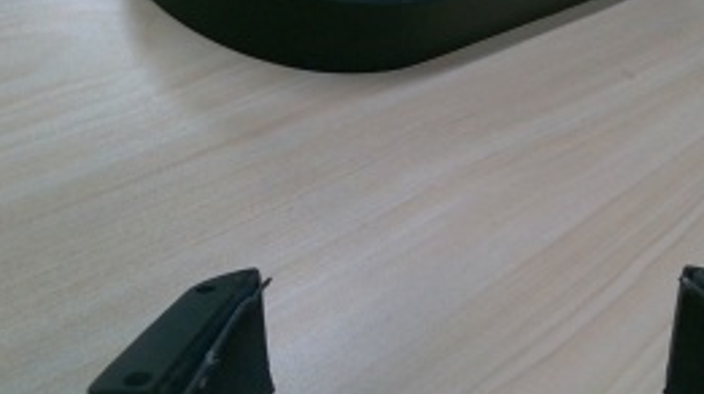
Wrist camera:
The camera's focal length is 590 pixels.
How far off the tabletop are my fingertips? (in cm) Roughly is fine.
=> about 5 cm
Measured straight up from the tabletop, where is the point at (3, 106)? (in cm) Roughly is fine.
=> about 0 cm
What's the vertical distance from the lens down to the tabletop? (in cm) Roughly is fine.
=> about 14 cm
